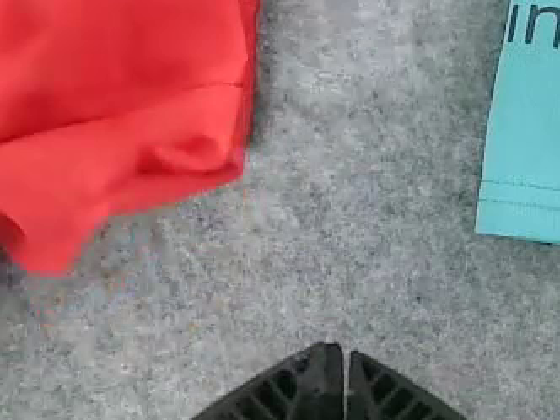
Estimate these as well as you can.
Comparing point [306, 393] with point [272, 167], the object at greater depth is point [272, 167].
In this photo, of point [204, 194] and point [535, 61], the one closer to the camera is point [535, 61].
Point [501, 183] is at a depth of 23.8 centimeters.
Relative to the camera, point [220, 387] sits at a depth of 27.5 centimeters.
